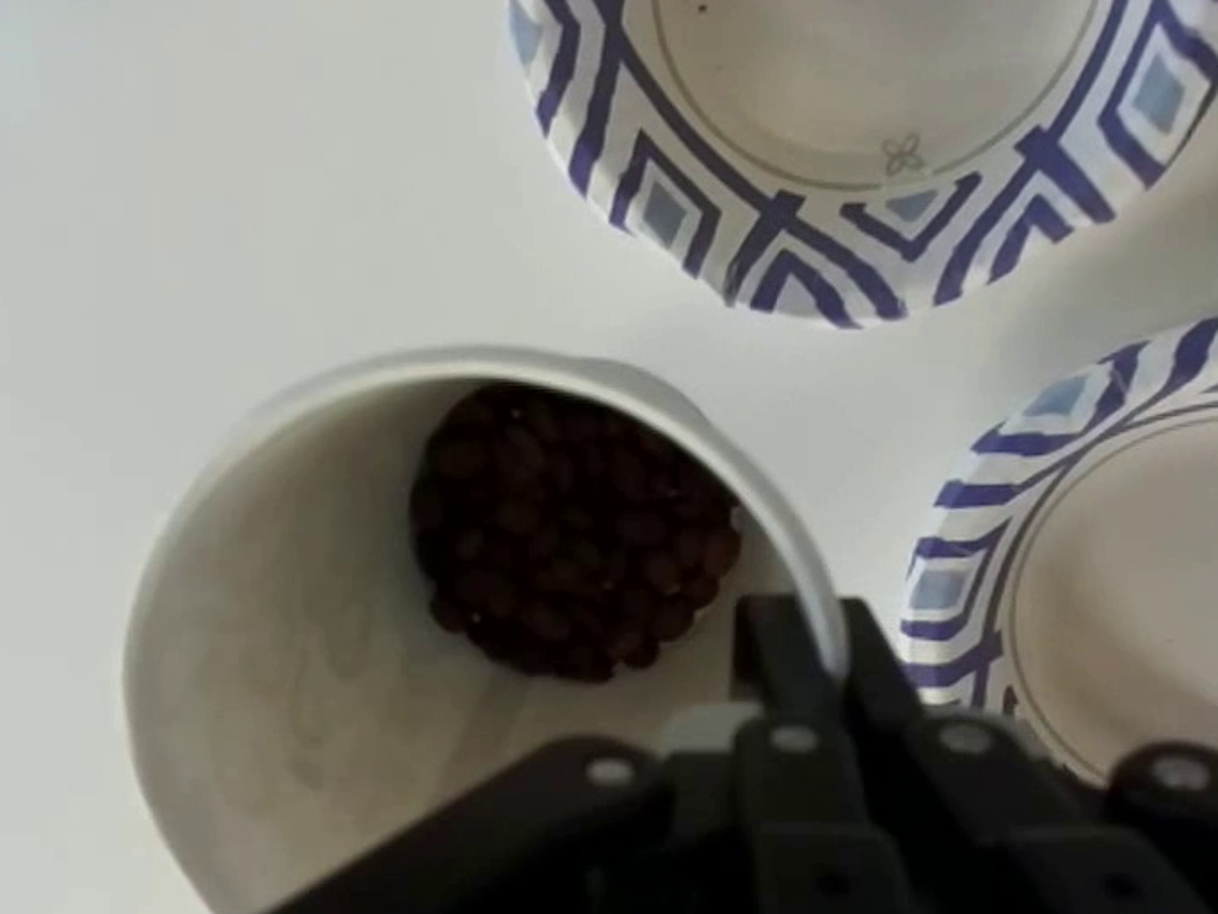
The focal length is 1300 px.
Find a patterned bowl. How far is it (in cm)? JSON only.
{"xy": [863, 93], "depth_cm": 30.4}
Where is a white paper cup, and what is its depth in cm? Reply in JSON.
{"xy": [326, 715], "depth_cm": 19.9}
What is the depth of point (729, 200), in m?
0.30
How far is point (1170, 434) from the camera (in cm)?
30.4
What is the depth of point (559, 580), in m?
0.23
